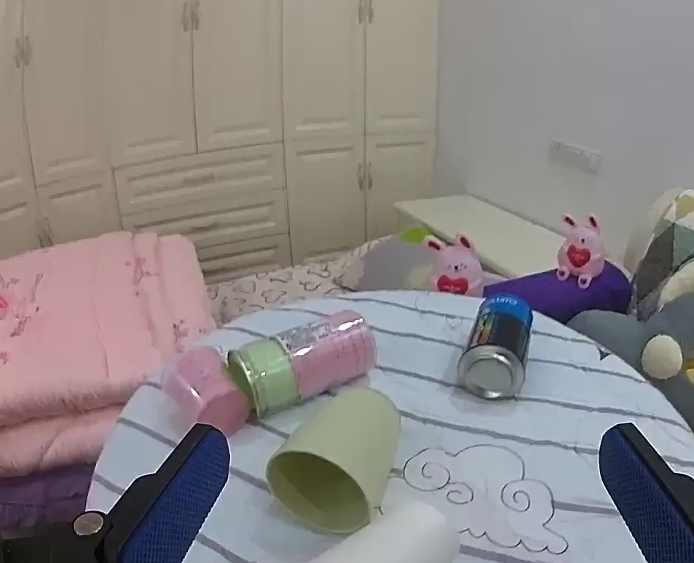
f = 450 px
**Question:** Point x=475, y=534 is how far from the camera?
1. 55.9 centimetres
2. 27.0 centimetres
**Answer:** 2

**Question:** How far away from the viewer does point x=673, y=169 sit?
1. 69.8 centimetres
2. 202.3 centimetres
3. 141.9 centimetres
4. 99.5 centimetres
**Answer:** 4

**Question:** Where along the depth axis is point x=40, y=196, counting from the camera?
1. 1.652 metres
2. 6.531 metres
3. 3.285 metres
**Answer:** 1

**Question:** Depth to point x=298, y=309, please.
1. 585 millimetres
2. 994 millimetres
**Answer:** 1

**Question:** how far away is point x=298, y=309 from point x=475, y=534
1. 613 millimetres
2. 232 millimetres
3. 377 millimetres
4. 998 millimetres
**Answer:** 3

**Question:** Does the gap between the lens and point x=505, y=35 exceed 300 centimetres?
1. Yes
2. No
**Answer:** 2

